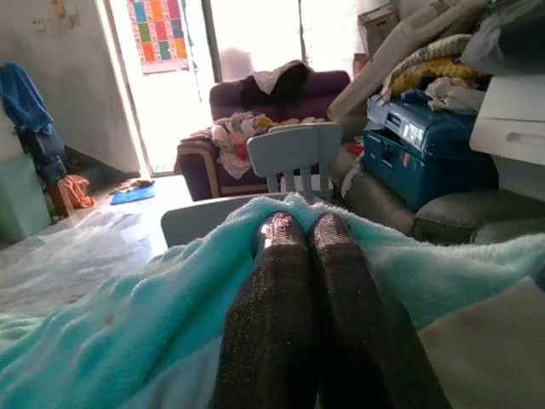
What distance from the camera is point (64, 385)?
9.4 cm

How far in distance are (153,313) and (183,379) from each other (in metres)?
0.02

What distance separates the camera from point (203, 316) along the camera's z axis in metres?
0.09

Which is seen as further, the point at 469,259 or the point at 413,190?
the point at 413,190

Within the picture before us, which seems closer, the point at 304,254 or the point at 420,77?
the point at 304,254

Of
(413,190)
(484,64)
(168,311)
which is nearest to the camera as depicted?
(168,311)

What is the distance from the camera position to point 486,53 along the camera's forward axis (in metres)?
0.77

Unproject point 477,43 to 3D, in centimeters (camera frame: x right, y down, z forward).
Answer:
(50.0, -38.6, 83.7)

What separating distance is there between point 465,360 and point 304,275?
42mm

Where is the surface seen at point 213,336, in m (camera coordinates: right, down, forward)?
(-0.015, 0.035, 0.091)

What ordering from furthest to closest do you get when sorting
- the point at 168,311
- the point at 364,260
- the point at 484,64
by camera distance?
the point at 484,64, the point at 168,311, the point at 364,260

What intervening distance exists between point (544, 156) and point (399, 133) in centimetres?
47.4

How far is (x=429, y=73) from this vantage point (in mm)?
1237

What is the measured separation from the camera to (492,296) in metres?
0.08

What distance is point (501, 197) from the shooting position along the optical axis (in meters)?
0.89

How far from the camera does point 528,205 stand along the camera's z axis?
83.7cm

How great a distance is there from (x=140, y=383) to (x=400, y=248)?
7.9 cm

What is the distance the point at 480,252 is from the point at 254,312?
73 millimetres

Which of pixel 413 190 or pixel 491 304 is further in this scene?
pixel 413 190

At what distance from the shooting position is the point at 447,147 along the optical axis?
97.3cm

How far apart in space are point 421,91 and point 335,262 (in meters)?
1.33

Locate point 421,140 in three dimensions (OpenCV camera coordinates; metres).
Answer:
(0.449, -0.186, 1.032)

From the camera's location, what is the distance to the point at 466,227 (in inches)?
32.13
